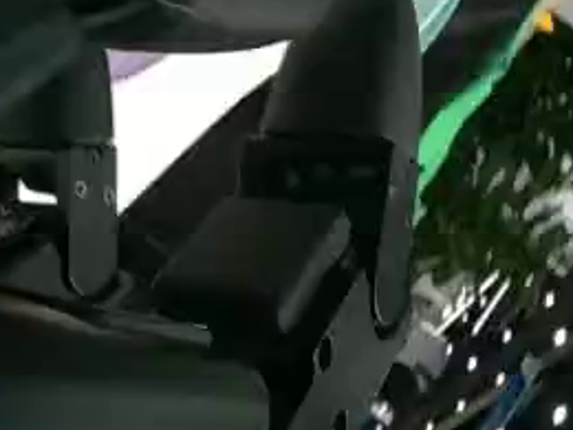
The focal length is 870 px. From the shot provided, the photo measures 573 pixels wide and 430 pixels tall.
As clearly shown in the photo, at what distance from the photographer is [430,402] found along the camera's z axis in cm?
597.9

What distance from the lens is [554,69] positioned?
3624 millimetres

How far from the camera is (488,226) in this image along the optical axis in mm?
4232

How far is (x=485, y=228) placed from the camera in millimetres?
4245

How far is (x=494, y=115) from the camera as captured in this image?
12.690ft

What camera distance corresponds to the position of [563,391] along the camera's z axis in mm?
5500
